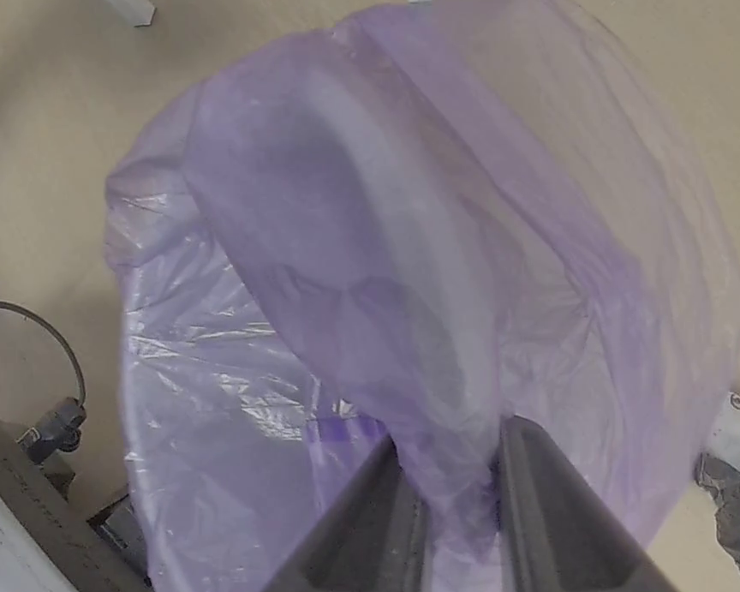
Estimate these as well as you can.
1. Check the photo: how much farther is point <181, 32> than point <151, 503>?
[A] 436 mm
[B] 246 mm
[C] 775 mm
B
